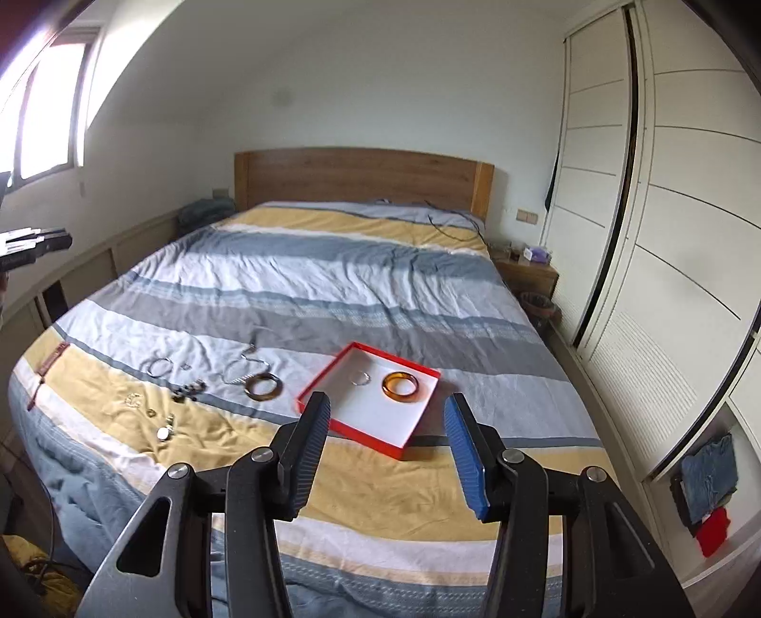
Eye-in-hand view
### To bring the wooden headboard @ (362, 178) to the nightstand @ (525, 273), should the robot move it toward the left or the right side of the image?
right

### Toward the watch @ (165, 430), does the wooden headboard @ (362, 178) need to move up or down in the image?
down

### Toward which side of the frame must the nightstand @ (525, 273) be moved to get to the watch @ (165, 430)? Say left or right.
left

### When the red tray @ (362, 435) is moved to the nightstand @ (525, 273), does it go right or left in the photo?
right

